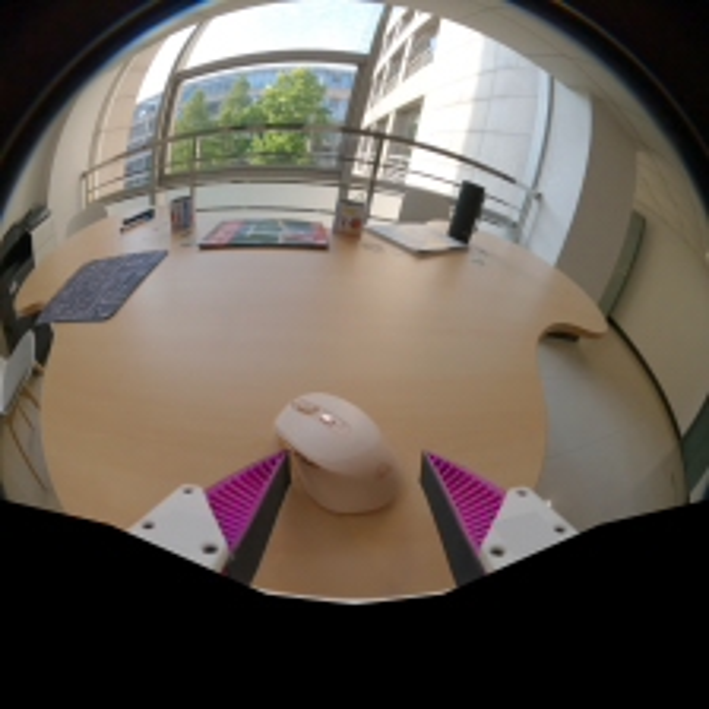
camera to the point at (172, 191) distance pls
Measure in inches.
approx. 58.8 in
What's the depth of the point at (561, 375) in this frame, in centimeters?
approx. 171.7 cm
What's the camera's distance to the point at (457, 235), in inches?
approx. 31.2 in
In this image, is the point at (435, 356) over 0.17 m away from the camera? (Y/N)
Y
